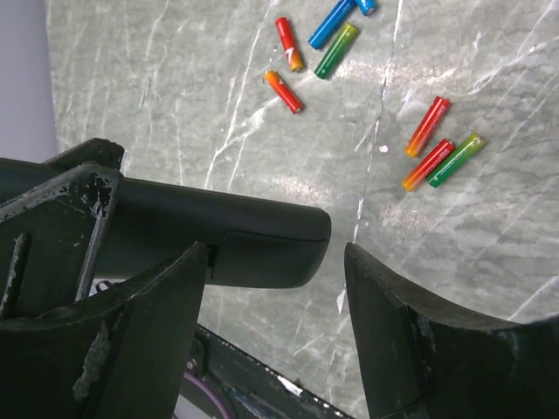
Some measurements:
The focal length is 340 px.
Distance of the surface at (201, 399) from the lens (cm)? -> 45.3 centimetres.
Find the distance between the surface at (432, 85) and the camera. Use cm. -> 23.5 centimetres.
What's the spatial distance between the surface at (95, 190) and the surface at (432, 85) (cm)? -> 21.8 centimetres.
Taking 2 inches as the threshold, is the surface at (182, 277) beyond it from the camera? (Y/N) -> Y.
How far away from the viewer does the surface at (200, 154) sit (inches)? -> 14.5 inches.
